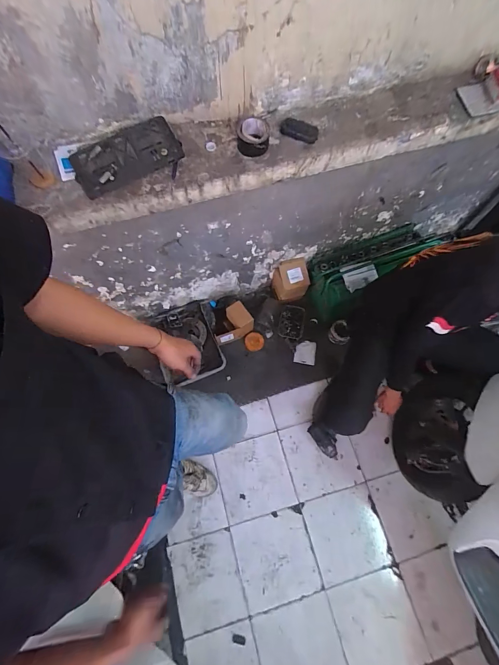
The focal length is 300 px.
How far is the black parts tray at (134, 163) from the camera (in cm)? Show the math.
Edge pixels: (74, 177), (180, 142)
True size ≈ 31.2 cm
Size in the image = √((180 − 74)² + (177 − 142)²) = 112 px
Distance from the camera = focal length × true size ÷ size in the image = 300 × 31.2 ÷ 112 = 83.6 cm
